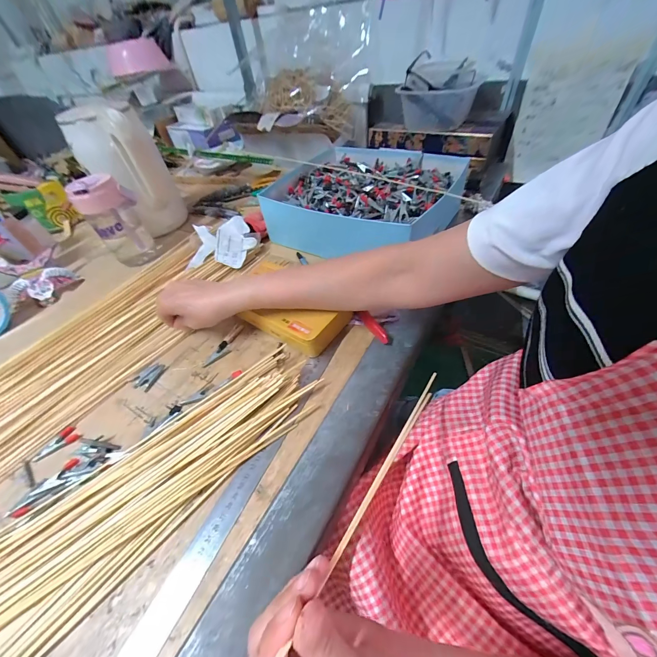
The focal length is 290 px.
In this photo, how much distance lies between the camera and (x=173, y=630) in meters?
0.238

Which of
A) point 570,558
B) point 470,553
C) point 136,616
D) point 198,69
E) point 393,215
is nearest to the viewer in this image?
point 570,558

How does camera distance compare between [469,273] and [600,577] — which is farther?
[469,273]

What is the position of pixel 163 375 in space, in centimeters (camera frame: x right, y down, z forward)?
(-23.1, 6.5, 41.0)

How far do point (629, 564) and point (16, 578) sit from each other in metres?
0.470

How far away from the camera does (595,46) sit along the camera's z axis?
0.575 m

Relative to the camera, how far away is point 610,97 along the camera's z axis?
621 millimetres

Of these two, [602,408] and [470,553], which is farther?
[470,553]

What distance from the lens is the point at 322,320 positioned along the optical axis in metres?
0.391

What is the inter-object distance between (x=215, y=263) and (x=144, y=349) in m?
0.193

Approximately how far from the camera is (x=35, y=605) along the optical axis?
9.84 inches

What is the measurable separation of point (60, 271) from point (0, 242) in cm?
10.1

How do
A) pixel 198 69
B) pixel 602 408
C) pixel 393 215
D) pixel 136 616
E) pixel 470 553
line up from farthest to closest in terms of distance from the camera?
pixel 198 69 > pixel 393 215 > pixel 470 553 > pixel 136 616 > pixel 602 408

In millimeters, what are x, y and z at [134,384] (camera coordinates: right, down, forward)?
(-267, 77, 402)

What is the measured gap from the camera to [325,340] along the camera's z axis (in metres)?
0.400

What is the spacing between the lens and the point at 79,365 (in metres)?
0.417

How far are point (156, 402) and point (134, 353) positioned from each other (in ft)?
0.331

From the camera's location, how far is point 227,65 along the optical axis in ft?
3.096

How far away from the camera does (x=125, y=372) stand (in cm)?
41.7

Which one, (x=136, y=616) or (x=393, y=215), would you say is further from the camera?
(x=393, y=215)

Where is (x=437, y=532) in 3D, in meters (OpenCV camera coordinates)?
(0.117, 0.219, 0.315)

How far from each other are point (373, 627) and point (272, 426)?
190mm

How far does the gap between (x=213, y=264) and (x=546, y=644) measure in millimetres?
637
